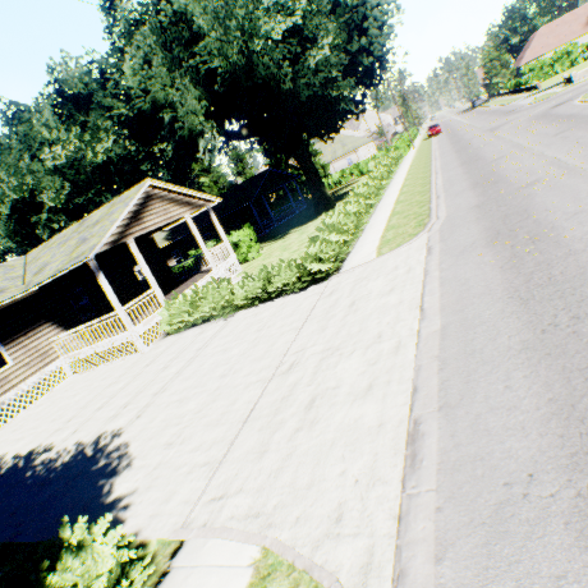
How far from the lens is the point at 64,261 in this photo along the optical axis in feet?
53.6

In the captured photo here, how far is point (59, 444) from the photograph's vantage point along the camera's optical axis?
11196mm

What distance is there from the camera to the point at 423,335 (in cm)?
785

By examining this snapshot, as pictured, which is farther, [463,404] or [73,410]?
[73,410]

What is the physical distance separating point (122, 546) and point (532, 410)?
19.4 ft

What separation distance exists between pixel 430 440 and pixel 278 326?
7.25m

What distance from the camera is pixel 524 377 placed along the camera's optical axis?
569 centimetres

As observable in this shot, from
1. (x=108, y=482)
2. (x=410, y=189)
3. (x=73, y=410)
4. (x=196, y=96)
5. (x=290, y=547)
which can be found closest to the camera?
(x=290, y=547)

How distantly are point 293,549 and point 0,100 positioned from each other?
57.8 meters

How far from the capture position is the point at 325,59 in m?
24.4

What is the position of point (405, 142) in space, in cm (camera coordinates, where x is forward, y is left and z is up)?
(5426, -1450, 1998)

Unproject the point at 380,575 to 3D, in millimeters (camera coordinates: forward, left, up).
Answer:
(4034, -791, -2633)

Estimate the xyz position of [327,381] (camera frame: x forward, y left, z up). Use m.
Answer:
(7.73, -0.60, -1.60)

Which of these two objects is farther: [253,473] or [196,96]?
[196,96]

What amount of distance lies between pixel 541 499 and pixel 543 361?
2.27m

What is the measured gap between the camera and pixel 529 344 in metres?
6.28

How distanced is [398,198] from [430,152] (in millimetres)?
19651

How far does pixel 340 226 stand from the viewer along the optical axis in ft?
57.5

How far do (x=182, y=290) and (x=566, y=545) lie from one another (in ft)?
65.0

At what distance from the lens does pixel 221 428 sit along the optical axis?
7.98 meters

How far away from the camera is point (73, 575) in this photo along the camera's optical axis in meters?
4.51

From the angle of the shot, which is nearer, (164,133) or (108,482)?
(108,482)

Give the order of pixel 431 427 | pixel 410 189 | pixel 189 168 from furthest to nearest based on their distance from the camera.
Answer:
pixel 189 168 > pixel 410 189 > pixel 431 427
